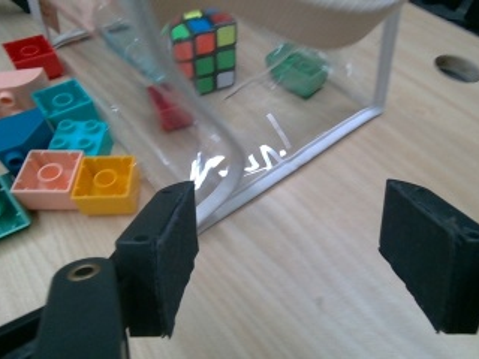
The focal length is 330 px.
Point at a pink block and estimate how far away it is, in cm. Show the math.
Pixel: (44, 181)
Opposite edges: (45, 207), (48, 149)
Size in the image = √((48 − 45)² + (207 − 149)²) = 58 px
Physical size ≈ 3.6 cm
Depth = focal length × physical size / size in the image = 330 × 3.6 / 58 = 20.5 cm
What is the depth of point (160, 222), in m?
0.075
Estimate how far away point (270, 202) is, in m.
0.221
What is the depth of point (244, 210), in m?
0.217
